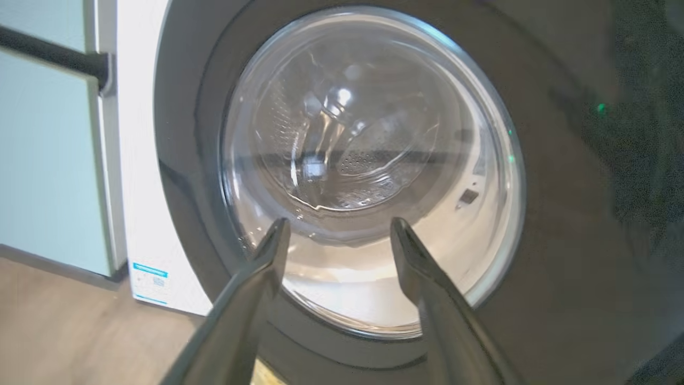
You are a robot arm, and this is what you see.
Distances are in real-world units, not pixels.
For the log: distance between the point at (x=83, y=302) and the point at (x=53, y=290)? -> 7.5 centimetres
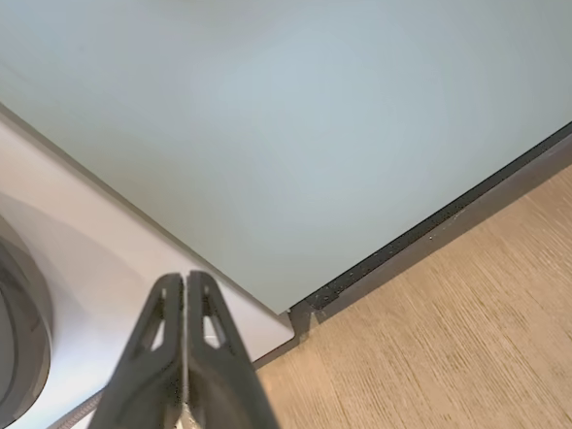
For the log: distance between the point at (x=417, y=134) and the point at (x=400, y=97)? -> 4.5 centimetres
